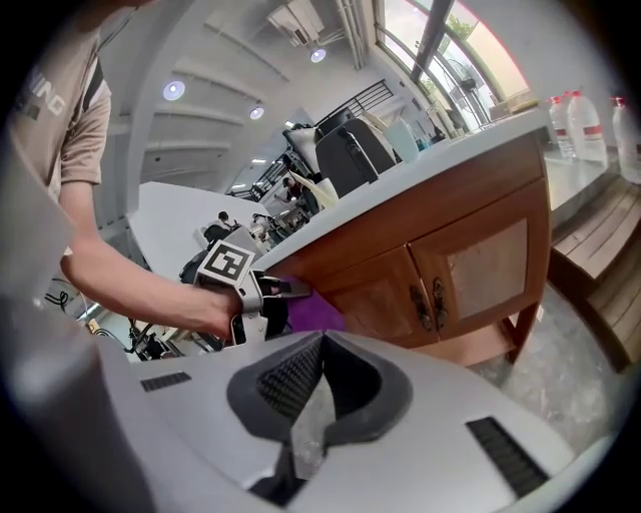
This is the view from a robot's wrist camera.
(1) When you look at this photo, can you tell me which of the two, point <237, 260> or the cloth near <318, 316>, is positioned farther away from the camera that took it?
Solution: the cloth near <318, 316>
(2) Depth reading at point <368, 233>? Round it.
Solution: 23 cm
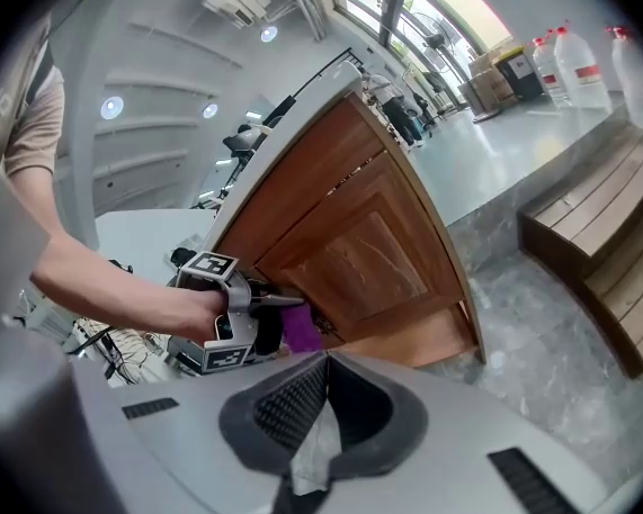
(3) When you look at this photo, can you tell me which of the two, point <350, 239> or point <213, 352>, is positioned farther away from the camera that took it?
Solution: point <350, 239>
(4) Depth reading at the cloth near <297, 327>? Round it.
Solution: 27 cm
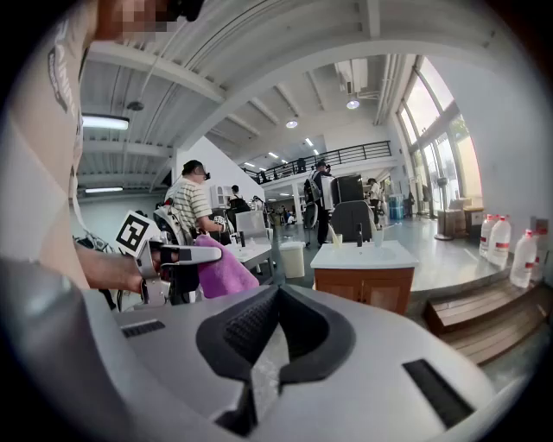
(5) When you look at this photo, can you tell me which of the two, point <326, 148> or point <254, 232>, is positioned farther away from the camera that took it?
Solution: point <326, 148>
(6) Depth reading at point <255, 126>? Round it.
Solution: 631 cm
